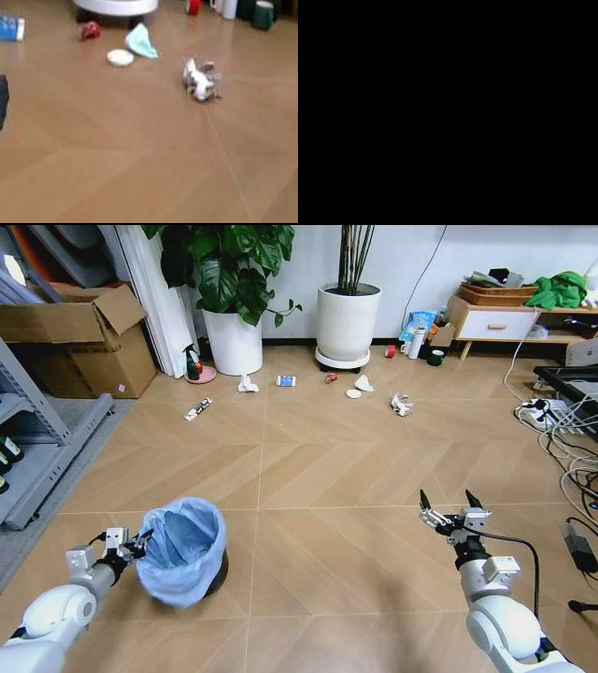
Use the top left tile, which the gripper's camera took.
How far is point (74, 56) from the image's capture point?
1266 millimetres

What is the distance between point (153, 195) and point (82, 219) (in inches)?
6.14

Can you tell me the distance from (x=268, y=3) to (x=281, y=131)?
0.814 m

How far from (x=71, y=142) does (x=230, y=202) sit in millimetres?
382

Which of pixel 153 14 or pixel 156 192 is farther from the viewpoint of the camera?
pixel 153 14

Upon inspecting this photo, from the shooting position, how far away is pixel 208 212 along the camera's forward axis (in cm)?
74.9

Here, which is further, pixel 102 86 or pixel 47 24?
pixel 47 24

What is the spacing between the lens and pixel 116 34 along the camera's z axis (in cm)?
146.5

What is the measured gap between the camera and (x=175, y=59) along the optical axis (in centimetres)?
132.9

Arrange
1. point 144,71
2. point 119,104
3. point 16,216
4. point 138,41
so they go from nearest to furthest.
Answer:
point 16,216, point 119,104, point 144,71, point 138,41

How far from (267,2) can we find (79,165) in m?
1.228

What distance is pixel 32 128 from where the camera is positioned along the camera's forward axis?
2.947ft

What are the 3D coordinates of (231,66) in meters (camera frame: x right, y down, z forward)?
(0.299, -0.125, 1.332)

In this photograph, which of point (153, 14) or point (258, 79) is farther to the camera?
point (153, 14)

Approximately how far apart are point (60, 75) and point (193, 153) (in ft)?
1.606

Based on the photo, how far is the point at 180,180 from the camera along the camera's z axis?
2.677ft

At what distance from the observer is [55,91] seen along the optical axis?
1.060 meters

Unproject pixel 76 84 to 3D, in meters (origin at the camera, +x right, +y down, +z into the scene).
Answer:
(-0.226, -0.064, 1.107)

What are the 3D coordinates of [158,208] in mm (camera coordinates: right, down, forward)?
(17, 146, 738)

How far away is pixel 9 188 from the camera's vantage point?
0.730 metres

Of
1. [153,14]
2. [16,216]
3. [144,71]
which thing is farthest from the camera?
[153,14]

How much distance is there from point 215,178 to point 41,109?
478 millimetres

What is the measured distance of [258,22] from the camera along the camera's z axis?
1.700 metres
